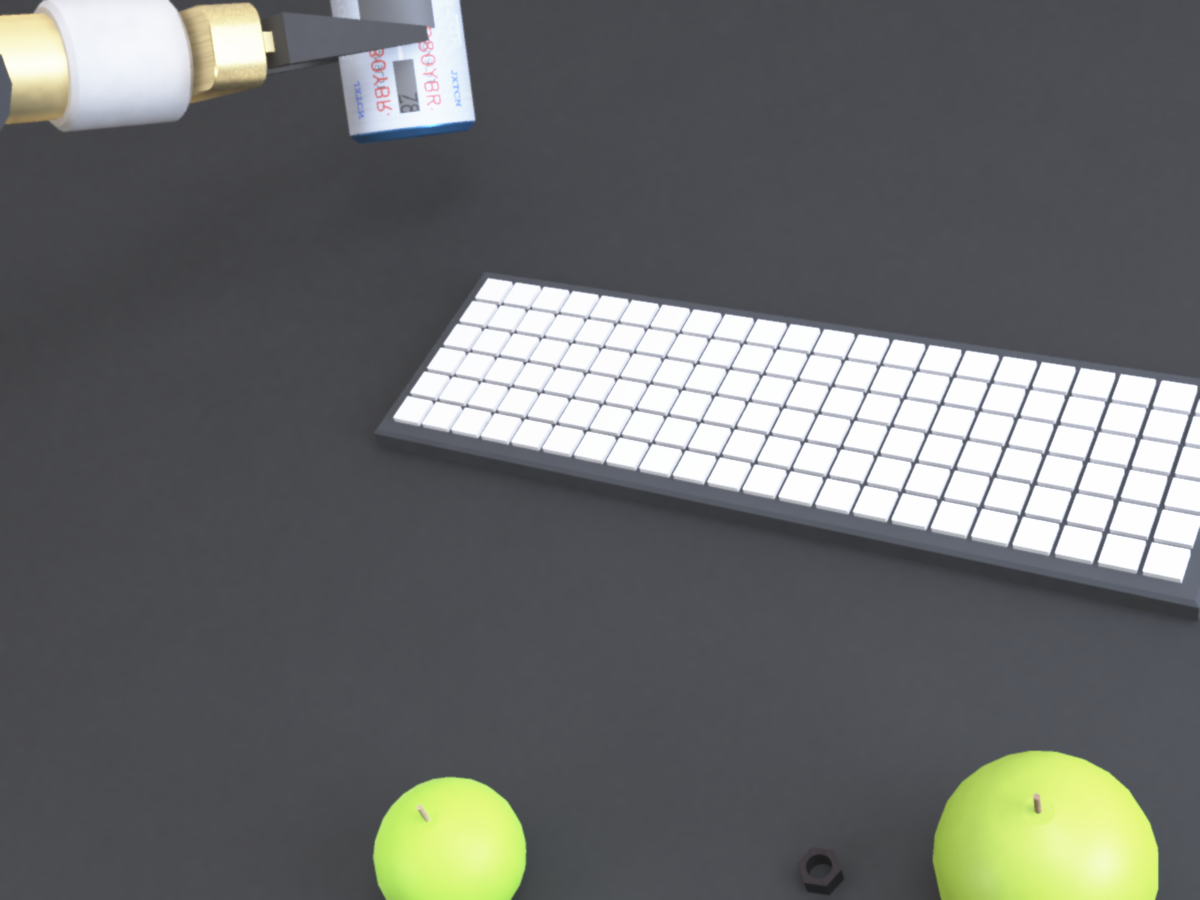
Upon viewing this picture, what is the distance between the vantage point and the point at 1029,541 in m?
0.738

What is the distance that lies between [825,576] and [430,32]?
39.3 cm

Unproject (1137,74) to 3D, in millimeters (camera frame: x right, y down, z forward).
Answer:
(312, -218, 958)

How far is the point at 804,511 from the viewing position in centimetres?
78.6

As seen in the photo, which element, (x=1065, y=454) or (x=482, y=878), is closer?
(x=482, y=878)

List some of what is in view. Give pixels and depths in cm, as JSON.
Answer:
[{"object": "keyboard", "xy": [827, 434], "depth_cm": 81.0}]

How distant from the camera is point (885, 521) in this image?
30.27 inches

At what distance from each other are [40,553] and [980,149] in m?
0.579

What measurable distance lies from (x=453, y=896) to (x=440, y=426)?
0.965ft

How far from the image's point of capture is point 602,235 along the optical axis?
0.983 m

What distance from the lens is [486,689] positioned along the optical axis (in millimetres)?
781

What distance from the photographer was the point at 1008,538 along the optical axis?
743 mm

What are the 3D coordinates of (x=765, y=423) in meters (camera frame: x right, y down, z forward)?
(0.083, -0.013, 0.826)

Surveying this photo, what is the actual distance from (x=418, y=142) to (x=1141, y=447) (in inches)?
21.27

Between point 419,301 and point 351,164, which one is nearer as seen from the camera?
point 419,301

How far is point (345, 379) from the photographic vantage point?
3.134 ft

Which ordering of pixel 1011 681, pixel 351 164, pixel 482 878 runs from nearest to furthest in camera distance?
pixel 482 878, pixel 1011 681, pixel 351 164

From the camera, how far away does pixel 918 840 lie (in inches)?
26.55
